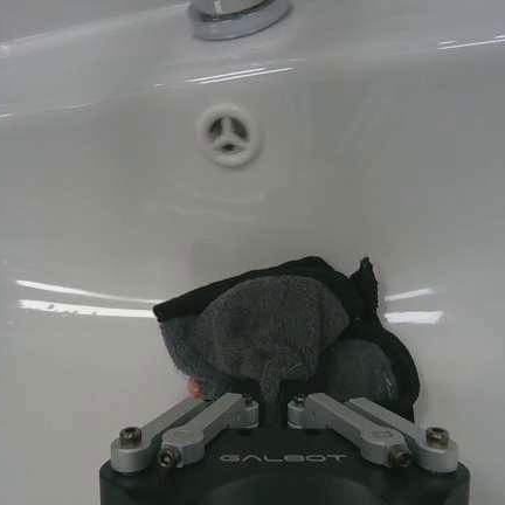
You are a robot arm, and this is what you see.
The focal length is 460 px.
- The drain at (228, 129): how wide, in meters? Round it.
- 0.03 m
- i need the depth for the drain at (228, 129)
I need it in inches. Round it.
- 8 in
